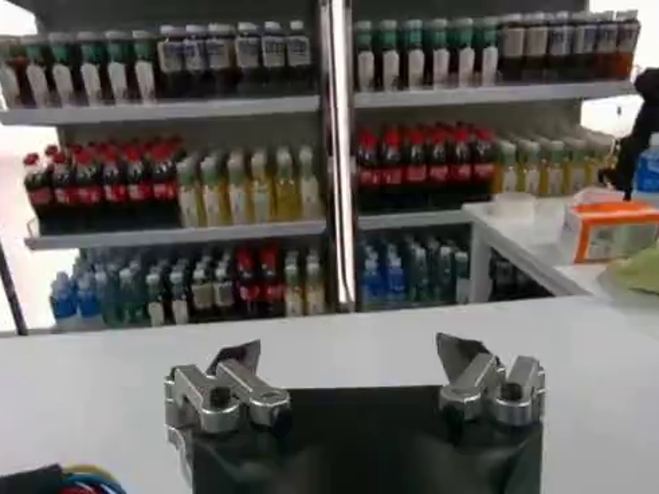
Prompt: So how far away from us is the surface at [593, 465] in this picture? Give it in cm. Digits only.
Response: 36.5

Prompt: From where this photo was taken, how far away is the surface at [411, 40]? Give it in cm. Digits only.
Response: 127.1

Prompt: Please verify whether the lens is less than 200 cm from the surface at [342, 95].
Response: yes

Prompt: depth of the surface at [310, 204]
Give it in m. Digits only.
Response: 1.350

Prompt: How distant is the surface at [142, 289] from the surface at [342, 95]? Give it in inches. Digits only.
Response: 33.8

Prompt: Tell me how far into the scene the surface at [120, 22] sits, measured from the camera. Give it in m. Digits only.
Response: 1.501

